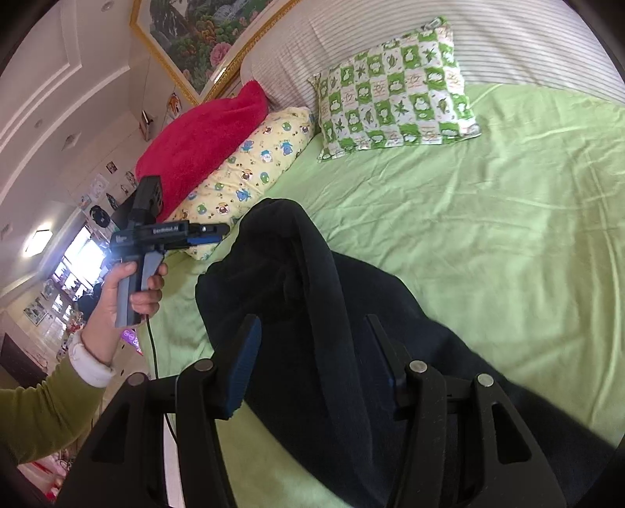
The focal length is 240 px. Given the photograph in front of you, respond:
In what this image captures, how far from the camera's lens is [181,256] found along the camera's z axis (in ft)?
1.919

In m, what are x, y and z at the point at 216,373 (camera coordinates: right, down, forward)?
(-0.033, 0.041, 0.073)

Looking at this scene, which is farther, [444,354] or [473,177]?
[473,177]

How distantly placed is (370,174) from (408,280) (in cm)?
22.8

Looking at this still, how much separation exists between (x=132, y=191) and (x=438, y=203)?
3101mm

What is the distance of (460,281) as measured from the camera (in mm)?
184

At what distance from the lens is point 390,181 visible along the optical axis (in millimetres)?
335

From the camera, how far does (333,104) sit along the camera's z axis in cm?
42.3

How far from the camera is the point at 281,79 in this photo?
0.506m

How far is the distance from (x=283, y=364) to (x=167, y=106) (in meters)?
2.057

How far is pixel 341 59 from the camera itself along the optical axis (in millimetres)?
382

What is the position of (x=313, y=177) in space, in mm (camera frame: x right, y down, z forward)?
(5, -170, 494)

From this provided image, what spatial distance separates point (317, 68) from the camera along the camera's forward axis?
1.424 feet

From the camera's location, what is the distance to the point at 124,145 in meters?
1.947

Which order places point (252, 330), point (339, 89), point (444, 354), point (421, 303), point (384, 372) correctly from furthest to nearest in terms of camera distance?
point (339, 89) → point (421, 303) → point (444, 354) → point (252, 330) → point (384, 372)

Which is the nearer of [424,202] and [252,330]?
[252,330]

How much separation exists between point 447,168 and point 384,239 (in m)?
0.152

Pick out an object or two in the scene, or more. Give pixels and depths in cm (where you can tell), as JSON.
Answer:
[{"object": "striped headboard", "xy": [508, 38]}, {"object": "yellow cartoon pillow", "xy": [250, 168], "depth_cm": 54.9}, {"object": "green checked pillow", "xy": [395, 90], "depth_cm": 31.6}, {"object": "framed painting", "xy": [203, 36]}, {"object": "red blanket", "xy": [203, 144], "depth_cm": 50.0}, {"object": "pants", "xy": [414, 320], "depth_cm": 17.4}]
